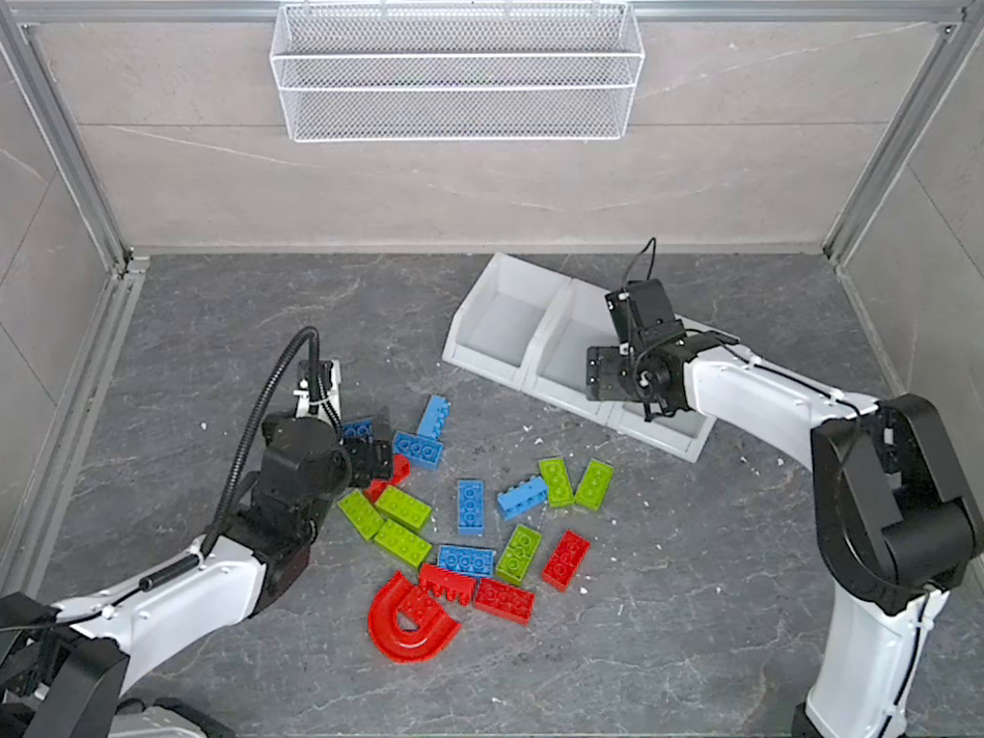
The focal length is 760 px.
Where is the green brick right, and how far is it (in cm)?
(514, 564), 88.2 cm
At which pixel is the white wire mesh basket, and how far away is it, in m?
(574, 82), 0.899 m
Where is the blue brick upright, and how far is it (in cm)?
(433, 424), 99.2 cm
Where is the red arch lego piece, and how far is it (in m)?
(435, 626), 0.848 m
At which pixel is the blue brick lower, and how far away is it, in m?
(475, 562), 0.886 m
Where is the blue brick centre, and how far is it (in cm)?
(470, 504), 92.9 cm
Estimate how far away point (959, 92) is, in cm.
99.9
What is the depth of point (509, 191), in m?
1.179
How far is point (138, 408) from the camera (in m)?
1.044
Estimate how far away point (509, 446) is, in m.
1.007
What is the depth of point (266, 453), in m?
0.661
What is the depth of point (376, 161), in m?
1.132
